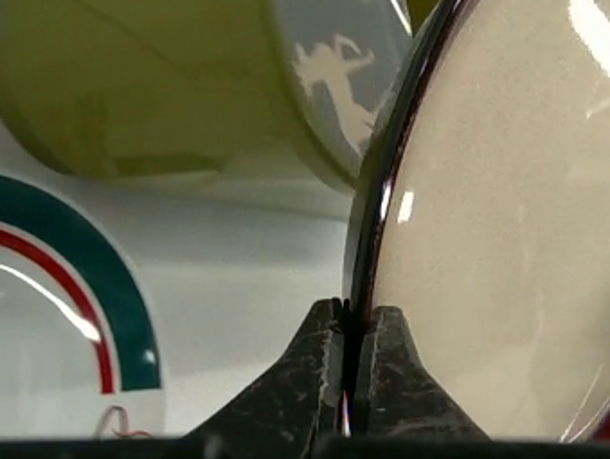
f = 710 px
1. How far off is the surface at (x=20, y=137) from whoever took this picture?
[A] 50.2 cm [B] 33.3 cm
[B]
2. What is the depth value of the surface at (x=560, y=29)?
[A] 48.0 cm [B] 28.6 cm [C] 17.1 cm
[C]
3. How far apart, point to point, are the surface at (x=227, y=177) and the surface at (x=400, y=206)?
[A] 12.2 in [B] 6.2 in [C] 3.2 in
[B]
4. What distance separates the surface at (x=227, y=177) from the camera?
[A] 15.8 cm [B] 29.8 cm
[B]
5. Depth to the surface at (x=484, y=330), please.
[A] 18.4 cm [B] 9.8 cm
[A]
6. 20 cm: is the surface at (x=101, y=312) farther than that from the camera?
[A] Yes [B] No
[A]
